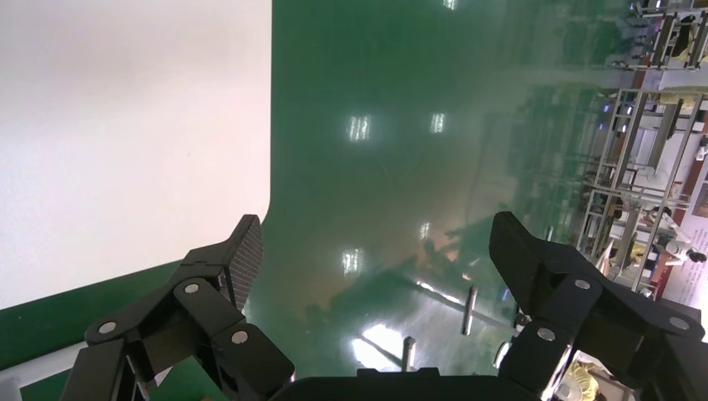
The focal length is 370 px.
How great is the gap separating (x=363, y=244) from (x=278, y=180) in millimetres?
234

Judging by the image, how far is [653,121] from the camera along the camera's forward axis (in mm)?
4266

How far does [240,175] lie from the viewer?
389 mm

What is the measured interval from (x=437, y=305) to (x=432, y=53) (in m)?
0.655

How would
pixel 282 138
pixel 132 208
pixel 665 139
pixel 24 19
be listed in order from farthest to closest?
pixel 665 139
pixel 282 138
pixel 132 208
pixel 24 19

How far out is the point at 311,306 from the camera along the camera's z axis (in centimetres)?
55.1

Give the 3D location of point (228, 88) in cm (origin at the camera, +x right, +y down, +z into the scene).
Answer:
(-12.4, -11.2, 35.3)

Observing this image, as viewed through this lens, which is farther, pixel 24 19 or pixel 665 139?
pixel 665 139

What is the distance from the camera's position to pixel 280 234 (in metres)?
0.465

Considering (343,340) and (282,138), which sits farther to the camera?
(343,340)

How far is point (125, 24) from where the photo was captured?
0.274 metres

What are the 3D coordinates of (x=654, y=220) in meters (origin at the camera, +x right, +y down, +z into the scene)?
(3.624, 0.200, 4.386)

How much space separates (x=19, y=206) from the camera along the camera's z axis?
25.1 cm

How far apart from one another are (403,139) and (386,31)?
182 mm

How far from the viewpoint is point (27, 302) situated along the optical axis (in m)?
0.268

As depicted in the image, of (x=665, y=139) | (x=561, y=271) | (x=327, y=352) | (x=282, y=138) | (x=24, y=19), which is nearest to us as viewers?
(x=561, y=271)

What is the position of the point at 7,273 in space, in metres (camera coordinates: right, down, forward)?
(-0.246, 0.049, 0.255)

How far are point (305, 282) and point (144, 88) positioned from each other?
0.327 m

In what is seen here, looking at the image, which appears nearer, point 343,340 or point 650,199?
point 343,340

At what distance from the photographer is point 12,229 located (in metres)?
0.251

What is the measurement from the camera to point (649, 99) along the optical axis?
427.2cm

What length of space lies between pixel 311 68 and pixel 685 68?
539.0cm

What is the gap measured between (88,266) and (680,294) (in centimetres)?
612.6
